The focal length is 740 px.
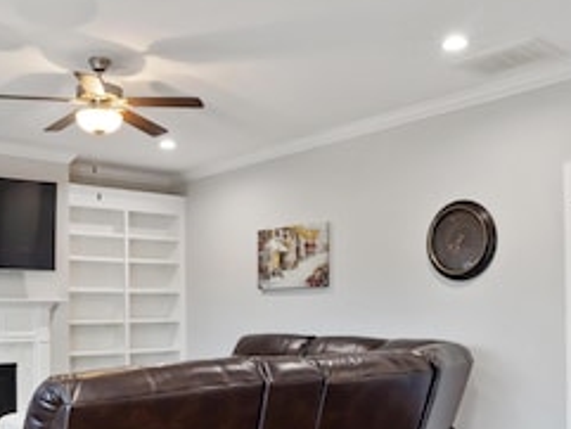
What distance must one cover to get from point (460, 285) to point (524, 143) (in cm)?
105

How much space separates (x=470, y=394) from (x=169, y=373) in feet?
9.82

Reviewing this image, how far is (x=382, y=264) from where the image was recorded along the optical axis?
5.96m

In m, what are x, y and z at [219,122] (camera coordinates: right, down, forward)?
(-0.55, -0.71, 6.09)

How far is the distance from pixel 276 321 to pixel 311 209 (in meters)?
1.09

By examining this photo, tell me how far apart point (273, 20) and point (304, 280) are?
295 cm

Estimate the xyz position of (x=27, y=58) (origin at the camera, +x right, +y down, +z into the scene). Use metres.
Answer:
(-1.54, -0.91, 4.49)

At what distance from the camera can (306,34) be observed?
14.1 ft

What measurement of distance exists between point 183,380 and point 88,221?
5007mm

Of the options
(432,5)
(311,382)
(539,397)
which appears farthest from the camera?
(539,397)

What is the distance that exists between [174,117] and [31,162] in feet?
5.31

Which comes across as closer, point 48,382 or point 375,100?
point 48,382

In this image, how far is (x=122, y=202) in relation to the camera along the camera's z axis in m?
7.61

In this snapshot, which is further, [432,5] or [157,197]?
[157,197]

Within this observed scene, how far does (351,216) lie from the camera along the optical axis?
6.25 meters

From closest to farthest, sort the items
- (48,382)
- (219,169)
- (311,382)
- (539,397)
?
(48,382), (311,382), (539,397), (219,169)

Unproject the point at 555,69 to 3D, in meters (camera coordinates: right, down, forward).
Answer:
(1.66, -0.87, 4.93)

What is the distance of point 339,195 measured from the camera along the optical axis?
638 cm

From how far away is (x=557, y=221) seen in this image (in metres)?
4.92

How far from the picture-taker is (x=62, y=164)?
6888 millimetres

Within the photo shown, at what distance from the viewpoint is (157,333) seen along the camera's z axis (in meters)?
7.86

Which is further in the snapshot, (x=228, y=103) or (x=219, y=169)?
(x=219, y=169)

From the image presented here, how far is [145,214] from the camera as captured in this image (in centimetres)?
789
